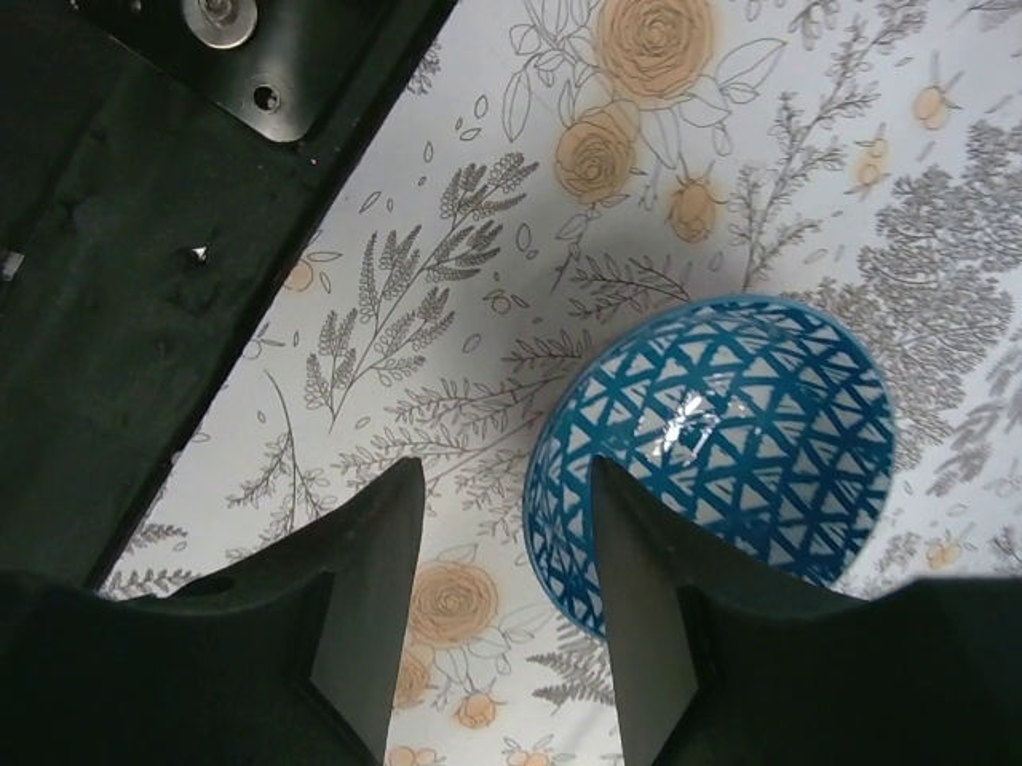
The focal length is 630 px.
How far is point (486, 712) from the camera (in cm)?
26.9
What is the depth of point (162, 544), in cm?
22.1
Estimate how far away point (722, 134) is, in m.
0.209
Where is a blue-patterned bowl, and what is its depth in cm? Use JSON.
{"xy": [743, 406], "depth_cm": 22.5}
